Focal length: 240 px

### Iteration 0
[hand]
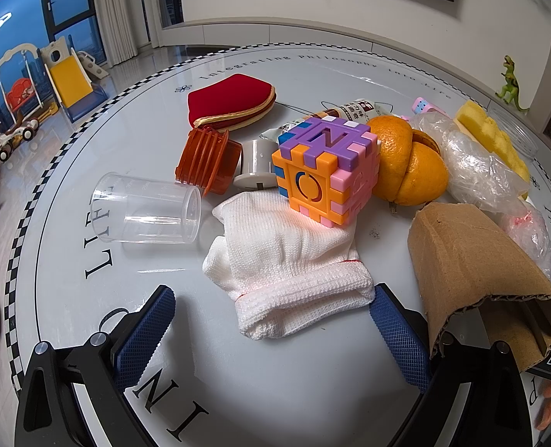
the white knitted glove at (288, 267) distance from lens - 4.0 inches.

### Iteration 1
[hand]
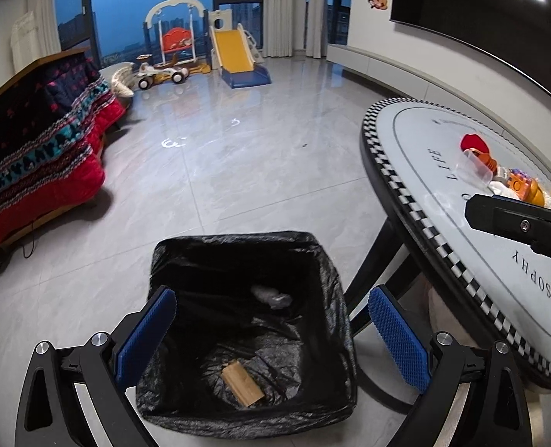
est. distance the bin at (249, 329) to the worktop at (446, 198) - 18.5 inches.
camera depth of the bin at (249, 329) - 20.0 inches.

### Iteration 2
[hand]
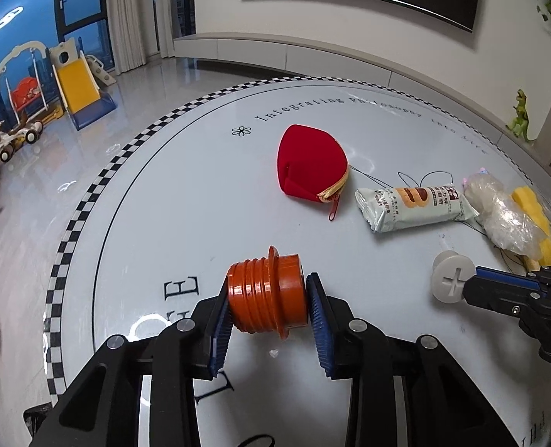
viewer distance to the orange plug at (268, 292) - 3.5 inches.
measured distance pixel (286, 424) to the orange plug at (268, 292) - 3.2 inches.

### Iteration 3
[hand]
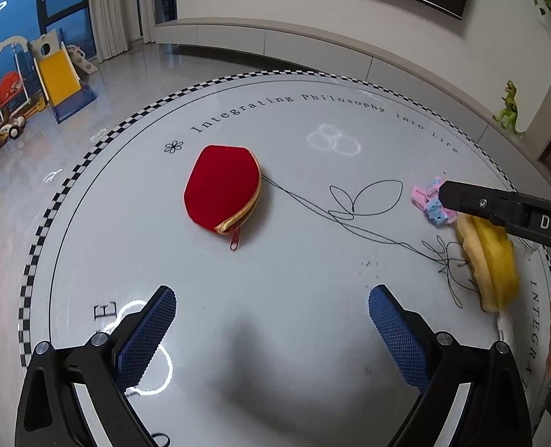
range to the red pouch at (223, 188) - 7.1 inches.

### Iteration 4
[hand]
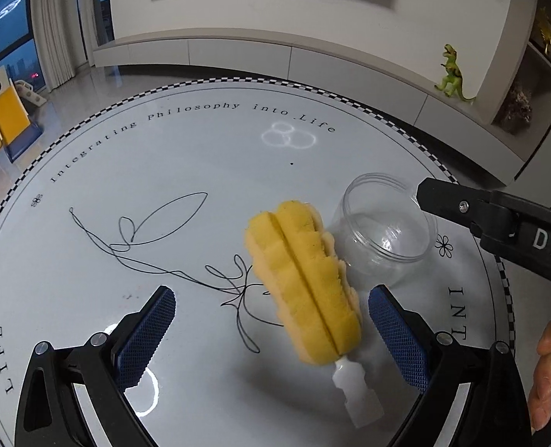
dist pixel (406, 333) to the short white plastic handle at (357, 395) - 4.2 inches.

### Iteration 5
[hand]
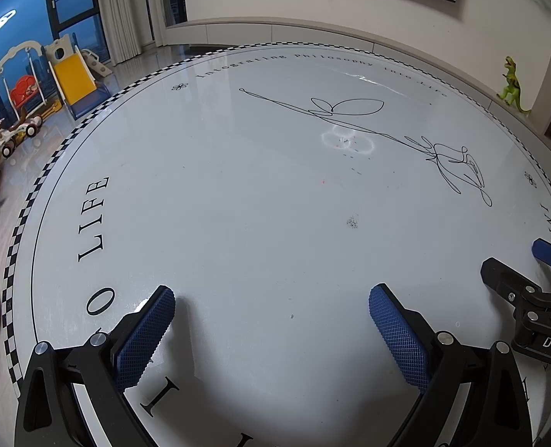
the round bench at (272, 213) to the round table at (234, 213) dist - 0.9 inches.
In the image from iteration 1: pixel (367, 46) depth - 72.0 inches.
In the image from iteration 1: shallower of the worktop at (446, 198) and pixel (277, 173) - The worktop at (446, 198).
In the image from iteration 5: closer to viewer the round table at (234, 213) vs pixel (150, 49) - The round table at (234, 213).
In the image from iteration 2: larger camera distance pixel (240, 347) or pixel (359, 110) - Pixel (359, 110).
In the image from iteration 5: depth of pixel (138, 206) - 5.8 inches.
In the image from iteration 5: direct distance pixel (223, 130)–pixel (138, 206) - 3.9 inches.
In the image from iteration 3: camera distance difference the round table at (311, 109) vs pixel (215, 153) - 4.8 inches.
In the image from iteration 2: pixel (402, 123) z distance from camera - 12.7 inches.
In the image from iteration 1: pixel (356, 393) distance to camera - 10.1 inches.
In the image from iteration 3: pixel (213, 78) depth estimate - 52.3 inches.
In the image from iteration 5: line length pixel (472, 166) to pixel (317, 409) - 10.3 inches.
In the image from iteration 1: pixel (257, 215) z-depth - 31.0 inches.
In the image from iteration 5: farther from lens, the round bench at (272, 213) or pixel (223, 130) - Pixel (223, 130).
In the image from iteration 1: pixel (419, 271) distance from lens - 8.5 inches.
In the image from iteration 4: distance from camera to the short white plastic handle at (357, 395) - 5.2 inches.
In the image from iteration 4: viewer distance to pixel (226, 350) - 5.8 inches.
